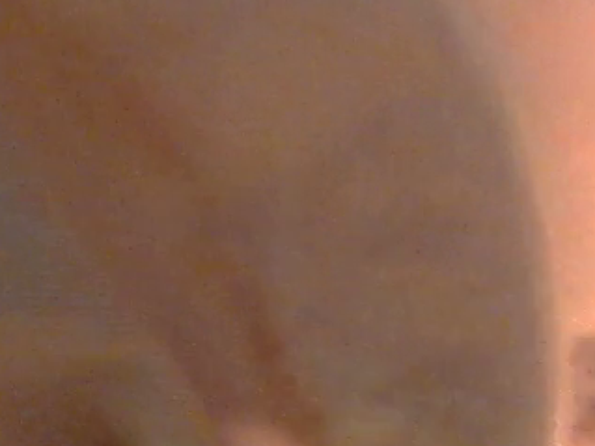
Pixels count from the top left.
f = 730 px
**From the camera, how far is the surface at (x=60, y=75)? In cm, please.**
about 8.6 centimeters

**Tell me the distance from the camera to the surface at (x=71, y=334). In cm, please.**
about 8.4 centimeters

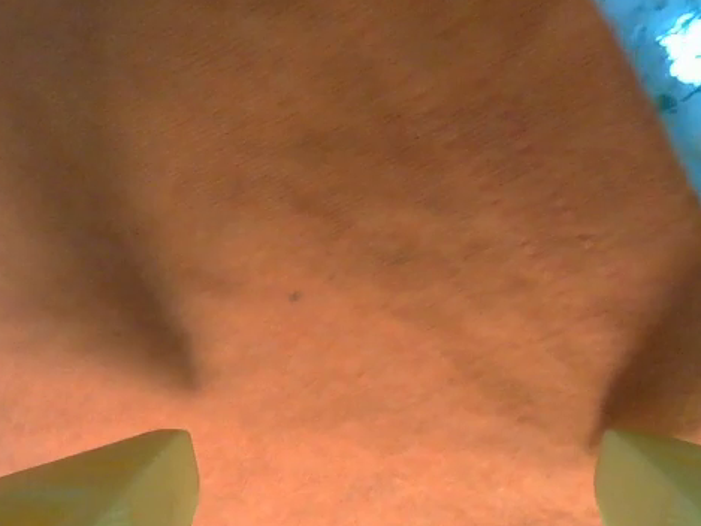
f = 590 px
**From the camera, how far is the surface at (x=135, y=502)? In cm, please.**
about 7.6 centimeters

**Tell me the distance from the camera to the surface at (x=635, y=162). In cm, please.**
about 7.0 centimeters

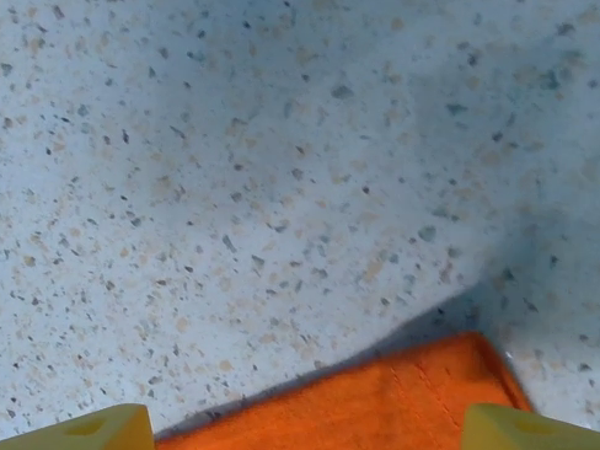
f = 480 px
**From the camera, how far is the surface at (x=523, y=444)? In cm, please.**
about 7.0 centimeters

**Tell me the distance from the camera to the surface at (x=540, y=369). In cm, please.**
about 10.2 centimeters

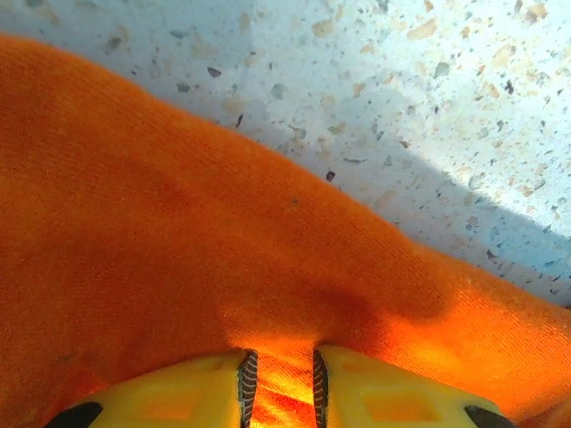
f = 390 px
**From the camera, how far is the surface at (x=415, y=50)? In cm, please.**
about 7.1 centimeters

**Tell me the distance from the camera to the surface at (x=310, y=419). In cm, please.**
about 10.1 centimeters

